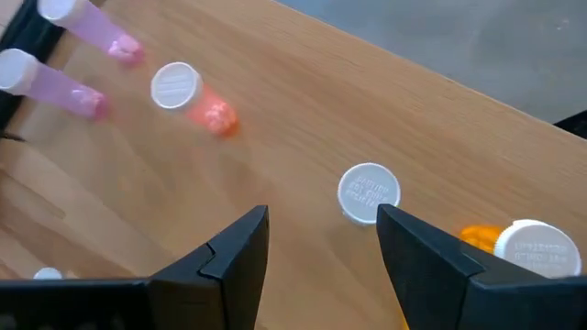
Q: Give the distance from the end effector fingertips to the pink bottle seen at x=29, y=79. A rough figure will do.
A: about 20 centimetres
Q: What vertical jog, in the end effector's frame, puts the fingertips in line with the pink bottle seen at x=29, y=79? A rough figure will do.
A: 4 centimetres up
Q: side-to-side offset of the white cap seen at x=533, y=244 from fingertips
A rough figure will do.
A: 8 centimetres right
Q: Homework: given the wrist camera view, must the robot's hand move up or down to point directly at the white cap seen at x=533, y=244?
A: down
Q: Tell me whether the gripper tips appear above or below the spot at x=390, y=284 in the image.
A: above
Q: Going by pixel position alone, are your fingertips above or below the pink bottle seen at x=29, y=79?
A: below
